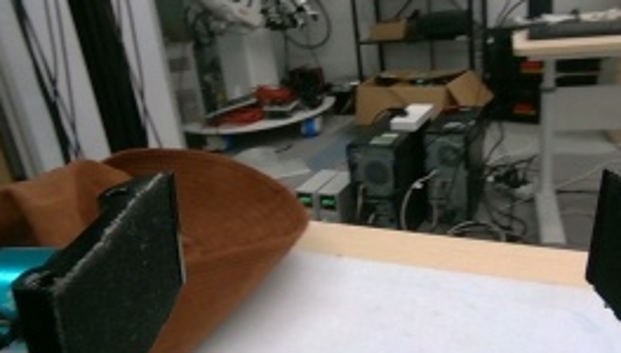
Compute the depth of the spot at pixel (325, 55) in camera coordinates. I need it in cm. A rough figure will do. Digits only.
369
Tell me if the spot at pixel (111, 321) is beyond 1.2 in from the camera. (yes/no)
yes
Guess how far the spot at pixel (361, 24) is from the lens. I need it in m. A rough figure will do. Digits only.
3.52
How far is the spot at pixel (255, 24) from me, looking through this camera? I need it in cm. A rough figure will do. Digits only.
301
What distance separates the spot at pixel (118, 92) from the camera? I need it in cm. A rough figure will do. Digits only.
144
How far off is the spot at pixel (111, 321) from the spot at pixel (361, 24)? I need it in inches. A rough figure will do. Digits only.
143
